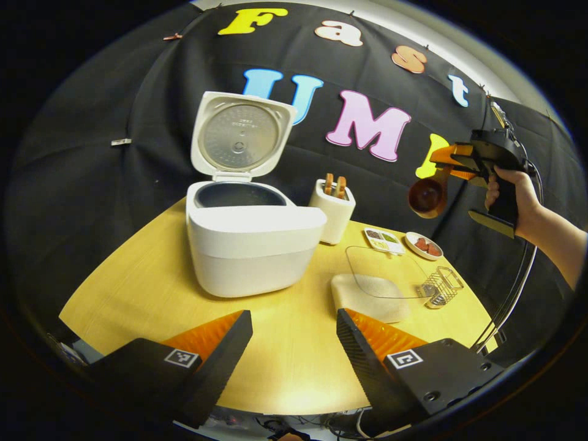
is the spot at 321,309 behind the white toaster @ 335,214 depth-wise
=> no
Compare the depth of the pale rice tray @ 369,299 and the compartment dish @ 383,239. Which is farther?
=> The farther one is the compartment dish.
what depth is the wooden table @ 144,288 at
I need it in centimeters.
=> The camera is 27.0 cm from the wooden table @ 144,288.
